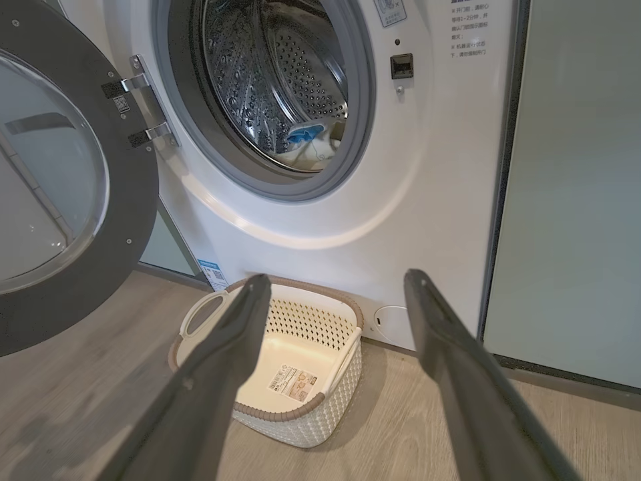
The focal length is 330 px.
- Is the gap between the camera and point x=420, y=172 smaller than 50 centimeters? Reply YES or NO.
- YES
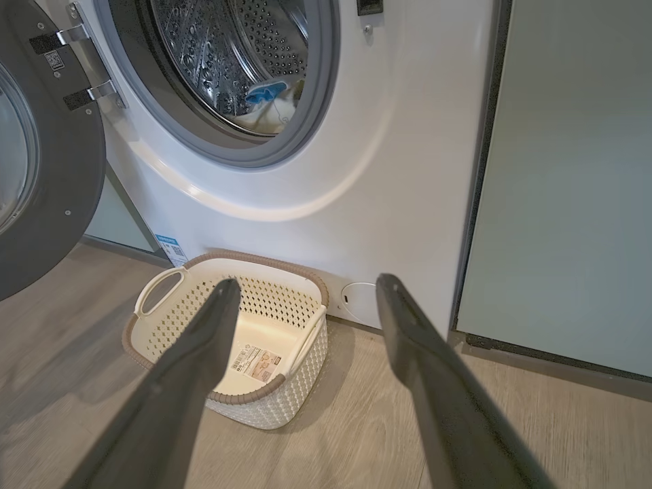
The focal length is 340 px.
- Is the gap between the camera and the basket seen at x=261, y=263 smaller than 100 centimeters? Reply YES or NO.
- YES
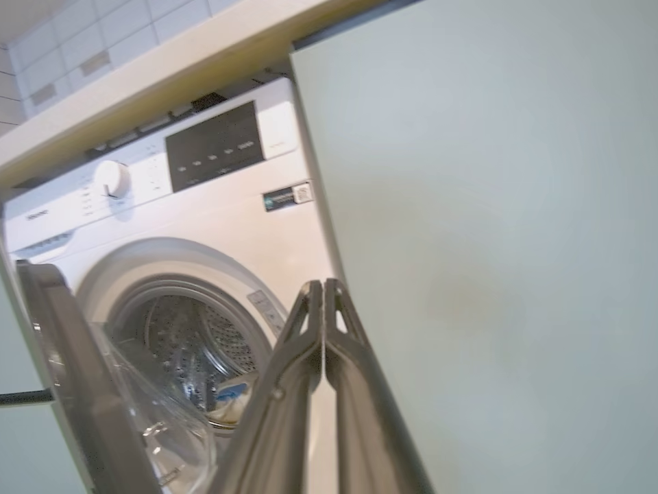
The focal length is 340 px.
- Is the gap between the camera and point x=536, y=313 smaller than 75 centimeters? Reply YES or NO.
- YES
